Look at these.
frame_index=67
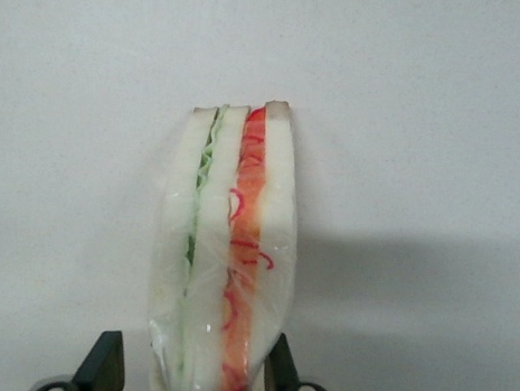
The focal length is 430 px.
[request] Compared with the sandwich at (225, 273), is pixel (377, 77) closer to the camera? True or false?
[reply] False
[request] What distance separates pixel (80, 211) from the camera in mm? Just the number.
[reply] 216
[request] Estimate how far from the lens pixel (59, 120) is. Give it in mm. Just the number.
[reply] 212
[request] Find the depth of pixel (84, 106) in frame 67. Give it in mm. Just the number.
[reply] 211
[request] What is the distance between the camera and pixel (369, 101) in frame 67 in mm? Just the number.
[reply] 213
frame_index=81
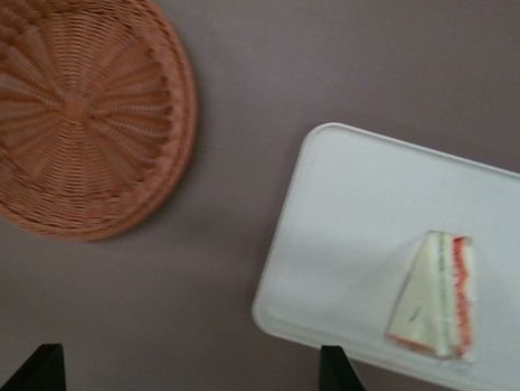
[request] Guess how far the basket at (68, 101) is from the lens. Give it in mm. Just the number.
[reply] 502
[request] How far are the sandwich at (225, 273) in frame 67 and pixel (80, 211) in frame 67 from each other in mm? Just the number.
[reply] 115
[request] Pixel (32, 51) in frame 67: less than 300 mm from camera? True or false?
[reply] True
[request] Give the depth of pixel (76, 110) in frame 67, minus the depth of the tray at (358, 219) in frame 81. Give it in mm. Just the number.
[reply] -306
